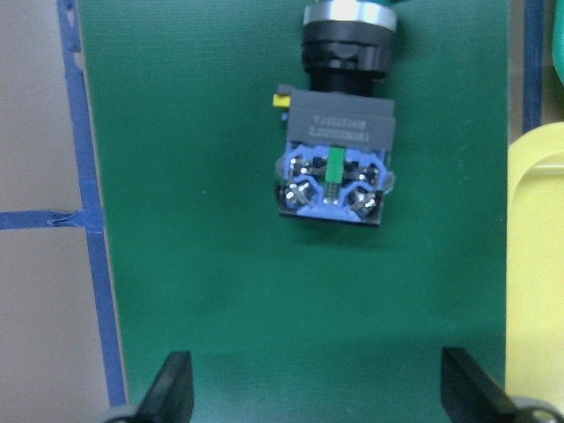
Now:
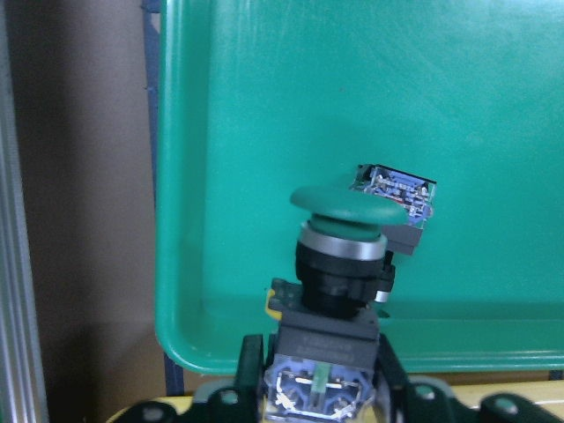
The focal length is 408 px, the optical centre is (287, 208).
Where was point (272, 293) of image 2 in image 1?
moved
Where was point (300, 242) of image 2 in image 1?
moved
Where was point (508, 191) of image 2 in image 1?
out of view
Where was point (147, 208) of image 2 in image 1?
out of view
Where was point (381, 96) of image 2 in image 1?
out of view
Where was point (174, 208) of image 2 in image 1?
out of view
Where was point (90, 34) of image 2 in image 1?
out of view
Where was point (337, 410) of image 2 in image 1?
moved
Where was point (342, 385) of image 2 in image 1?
moved
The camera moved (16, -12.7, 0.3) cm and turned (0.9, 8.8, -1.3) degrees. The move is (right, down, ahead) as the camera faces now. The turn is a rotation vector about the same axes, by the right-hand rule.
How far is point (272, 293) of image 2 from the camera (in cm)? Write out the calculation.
Match in image 1: it moved, so can't triangulate
Depth by eye ~ 14.3 cm
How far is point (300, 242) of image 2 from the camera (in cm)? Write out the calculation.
Match in image 1: it moved, so can't triangulate
Depth by eye ~ 13.9 cm
